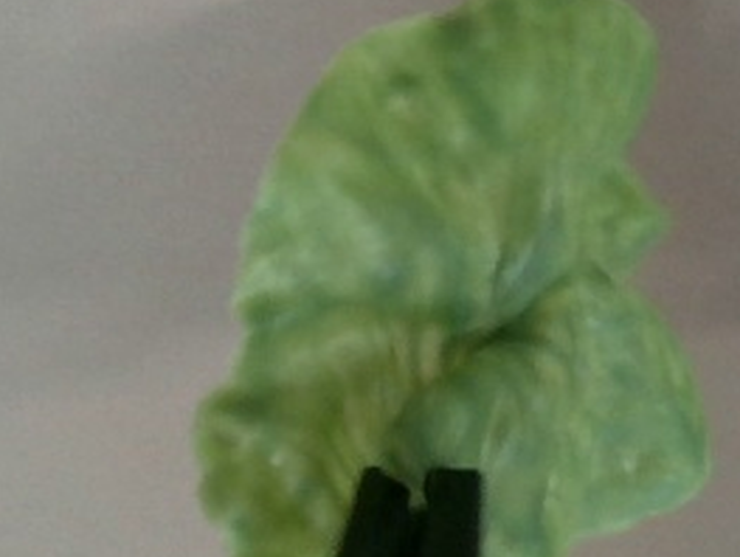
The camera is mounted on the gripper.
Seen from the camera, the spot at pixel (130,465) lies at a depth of 33.5 centimeters.
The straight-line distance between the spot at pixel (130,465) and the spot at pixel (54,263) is 7.1 centimeters.
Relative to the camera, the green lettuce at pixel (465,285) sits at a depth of 16.8 centimeters.
